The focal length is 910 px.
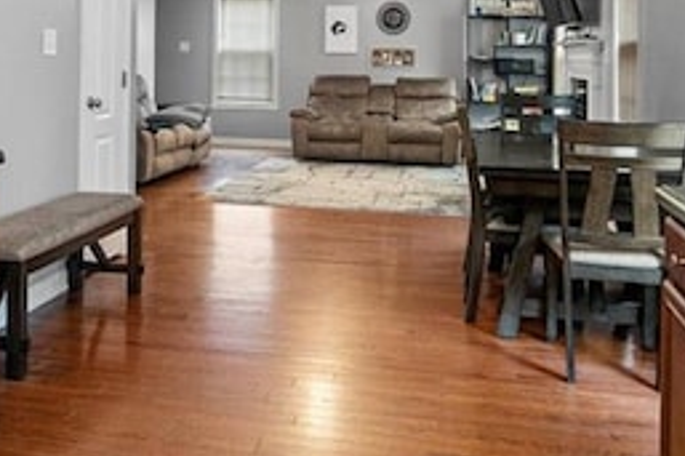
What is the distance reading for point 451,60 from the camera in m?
11.5

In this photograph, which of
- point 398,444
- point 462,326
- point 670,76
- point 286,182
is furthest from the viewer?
point 286,182

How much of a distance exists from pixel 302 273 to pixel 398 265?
1.98 feet

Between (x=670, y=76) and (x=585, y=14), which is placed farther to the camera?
(x=585, y=14)

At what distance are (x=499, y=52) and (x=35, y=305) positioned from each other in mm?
7656

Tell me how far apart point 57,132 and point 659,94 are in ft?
11.0

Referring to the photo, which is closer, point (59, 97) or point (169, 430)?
point (169, 430)

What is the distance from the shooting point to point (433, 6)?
11386mm

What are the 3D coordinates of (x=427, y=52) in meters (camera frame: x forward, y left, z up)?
(11.51, -1.07, 2.26)

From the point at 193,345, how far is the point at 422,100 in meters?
7.48

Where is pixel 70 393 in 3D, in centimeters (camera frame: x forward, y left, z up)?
(316, 95, -57)

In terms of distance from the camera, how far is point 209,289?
461 cm

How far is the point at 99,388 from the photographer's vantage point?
10.6 ft

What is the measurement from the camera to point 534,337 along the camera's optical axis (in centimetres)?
404

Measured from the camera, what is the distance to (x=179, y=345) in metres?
3.73

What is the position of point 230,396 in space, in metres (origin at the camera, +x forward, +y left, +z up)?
(3.19, 0.39, -0.57)

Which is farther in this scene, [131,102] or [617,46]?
[617,46]

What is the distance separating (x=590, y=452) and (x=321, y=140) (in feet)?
25.8

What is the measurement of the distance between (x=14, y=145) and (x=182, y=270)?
1316 millimetres

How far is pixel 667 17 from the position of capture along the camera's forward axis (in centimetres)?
502

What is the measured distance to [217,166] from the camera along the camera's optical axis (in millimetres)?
9795

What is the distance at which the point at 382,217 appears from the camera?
684 cm

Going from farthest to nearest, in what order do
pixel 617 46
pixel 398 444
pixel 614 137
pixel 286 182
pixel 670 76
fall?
1. pixel 286 182
2. pixel 617 46
3. pixel 670 76
4. pixel 614 137
5. pixel 398 444
